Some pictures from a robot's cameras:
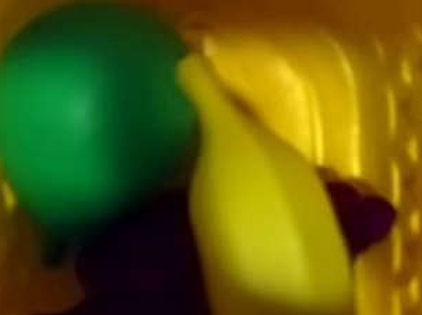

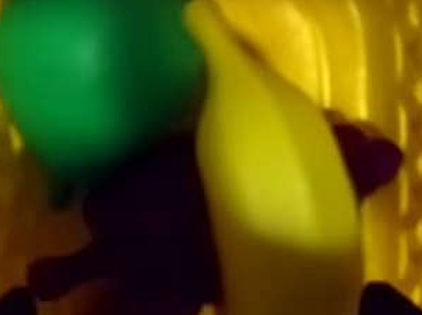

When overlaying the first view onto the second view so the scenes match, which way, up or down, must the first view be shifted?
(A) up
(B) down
(A) up
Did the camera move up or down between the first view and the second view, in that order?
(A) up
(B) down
(B) down
